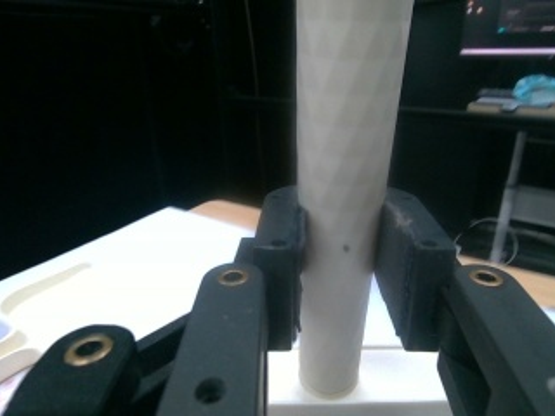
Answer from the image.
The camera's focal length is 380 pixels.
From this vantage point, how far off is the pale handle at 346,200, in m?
0.087 meters
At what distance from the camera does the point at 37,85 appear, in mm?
1033 millimeters
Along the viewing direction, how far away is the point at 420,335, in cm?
7.9 centimeters
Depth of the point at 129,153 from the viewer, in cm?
132.1 centimeters
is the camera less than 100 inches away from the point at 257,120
yes
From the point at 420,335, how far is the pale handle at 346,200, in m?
0.034 meters
